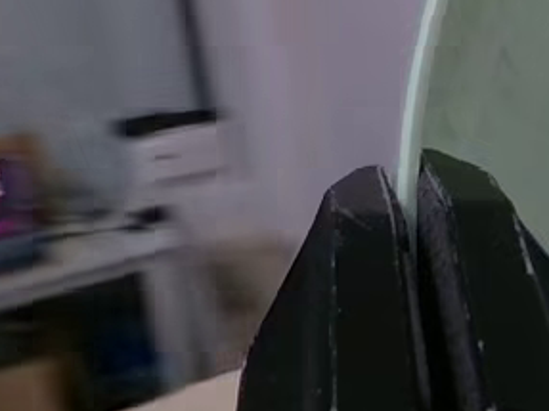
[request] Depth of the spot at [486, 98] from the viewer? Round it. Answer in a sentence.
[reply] From the lens, the spot at [486, 98] is about 0.11 meters away.
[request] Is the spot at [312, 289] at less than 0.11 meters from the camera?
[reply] yep
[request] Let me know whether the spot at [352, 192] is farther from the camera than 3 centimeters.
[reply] yep
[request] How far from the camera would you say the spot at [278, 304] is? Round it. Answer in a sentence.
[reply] In this image, the depth of the spot at [278, 304] is roughly 0.07 meters.
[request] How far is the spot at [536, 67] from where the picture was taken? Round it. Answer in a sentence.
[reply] In camera coordinates, the spot at [536, 67] has a depth of 0.11 meters.
